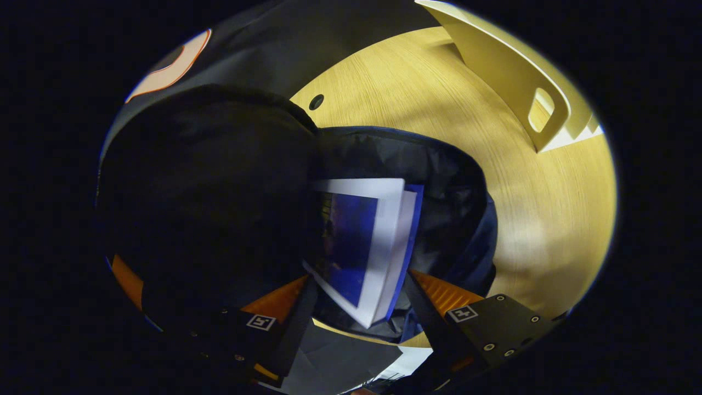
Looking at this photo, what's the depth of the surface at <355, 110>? It's about 309 millimeters away.
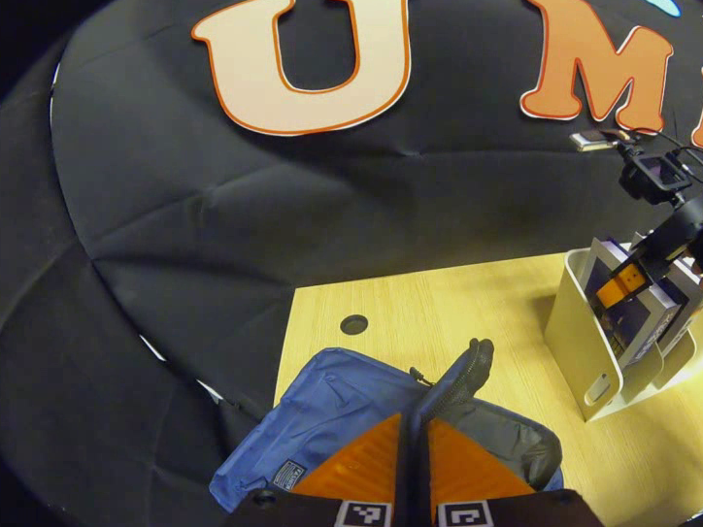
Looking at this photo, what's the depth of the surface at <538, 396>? It's about 391 millimeters away.
